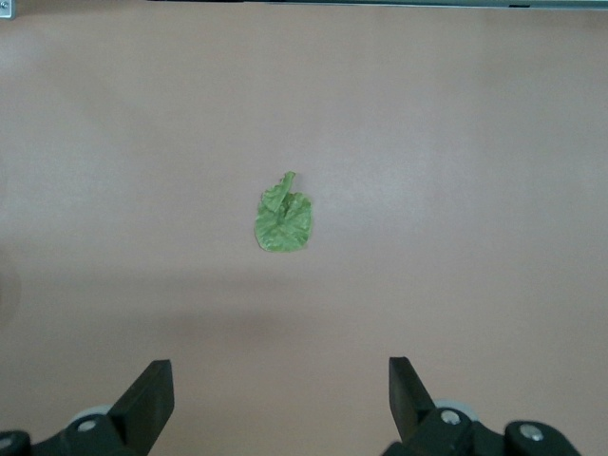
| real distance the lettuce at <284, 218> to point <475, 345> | 40.8 cm. |
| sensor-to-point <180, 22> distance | 63.7 cm. |
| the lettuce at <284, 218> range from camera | 64.9 cm. |
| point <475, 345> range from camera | 65.2 cm. |
